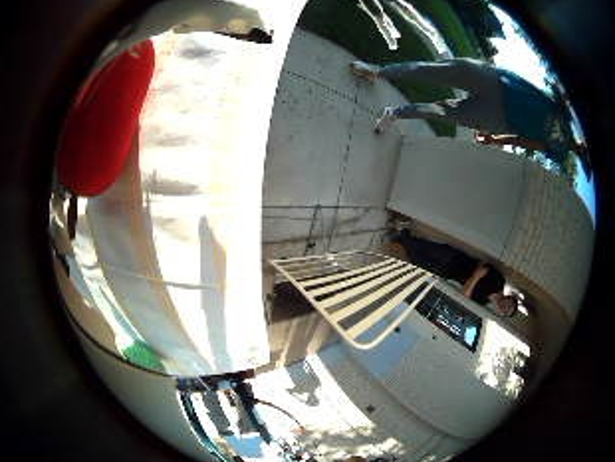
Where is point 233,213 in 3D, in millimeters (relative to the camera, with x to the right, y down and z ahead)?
(-52, -11, 98)

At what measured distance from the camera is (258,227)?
4.44 inches

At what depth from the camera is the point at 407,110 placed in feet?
2.352

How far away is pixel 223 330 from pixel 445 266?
5.490ft

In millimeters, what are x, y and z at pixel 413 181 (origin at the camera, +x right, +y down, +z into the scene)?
(993, -441, 1141)

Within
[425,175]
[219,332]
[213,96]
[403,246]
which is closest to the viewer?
[213,96]

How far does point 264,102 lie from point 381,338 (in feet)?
1.057

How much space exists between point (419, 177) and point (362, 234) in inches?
31.05

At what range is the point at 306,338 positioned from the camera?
6.050 feet

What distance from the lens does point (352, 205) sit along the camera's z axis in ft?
3.942

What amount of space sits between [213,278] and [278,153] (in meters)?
0.817

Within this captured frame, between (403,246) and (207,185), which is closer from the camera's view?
(207,185)

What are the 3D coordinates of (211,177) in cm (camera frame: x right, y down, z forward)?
(-6.1, -3.2, 8.1)

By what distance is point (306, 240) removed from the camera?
3.713ft

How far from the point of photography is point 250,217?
0.344 feet

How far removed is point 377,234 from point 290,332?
1.511 m

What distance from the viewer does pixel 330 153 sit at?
0.911m

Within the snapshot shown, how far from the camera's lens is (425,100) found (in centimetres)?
89.5

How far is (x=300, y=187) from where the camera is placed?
36.39 inches

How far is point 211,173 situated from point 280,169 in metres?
0.809

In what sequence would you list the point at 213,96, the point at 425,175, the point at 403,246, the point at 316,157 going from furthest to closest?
the point at 403,246, the point at 425,175, the point at 316,157, the point at 213,96

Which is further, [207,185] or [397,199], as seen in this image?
[397,199]
